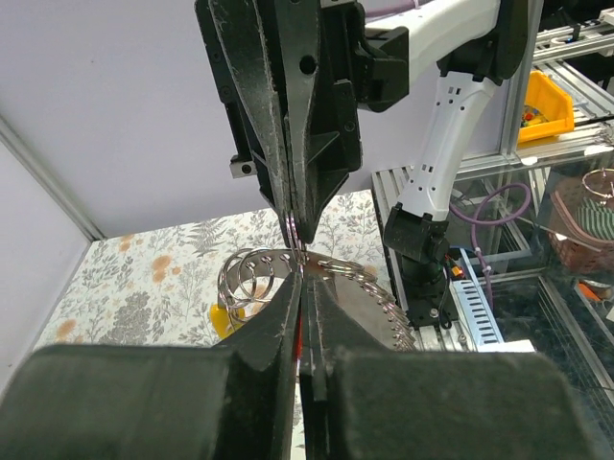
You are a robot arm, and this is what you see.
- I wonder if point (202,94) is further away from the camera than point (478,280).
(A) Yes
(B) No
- A
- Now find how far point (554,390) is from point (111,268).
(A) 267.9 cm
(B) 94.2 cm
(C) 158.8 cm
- B
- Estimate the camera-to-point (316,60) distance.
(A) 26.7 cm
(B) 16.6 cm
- B
